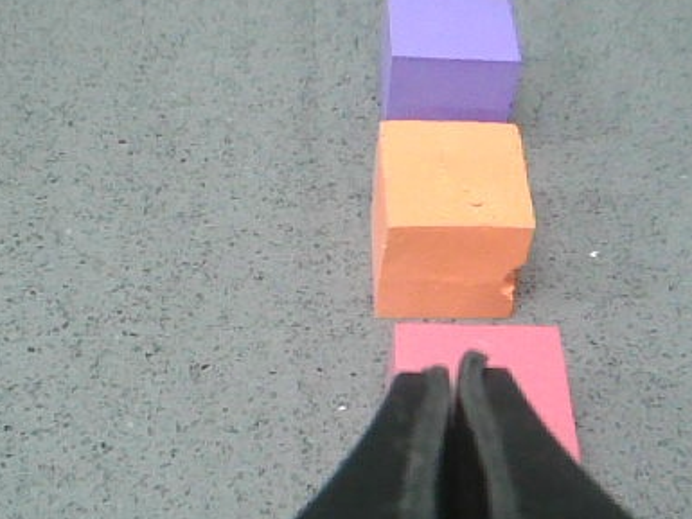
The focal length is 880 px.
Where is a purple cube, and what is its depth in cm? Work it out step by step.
Position in the image: (452, 56)
Edge pixels: (383, 49), (518, 49)
Size in the image = 518 - 383 = 135 px
Real size ≈ 6.4 cm
Depth = focal length · real size / size in the image = 880 · 6.4 / 135 = 41.7 cm
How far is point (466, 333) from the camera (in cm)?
30.9
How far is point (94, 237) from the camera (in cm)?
39.3
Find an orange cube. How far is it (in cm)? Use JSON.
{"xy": [455, 223], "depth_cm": 34.0}
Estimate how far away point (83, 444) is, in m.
0.331
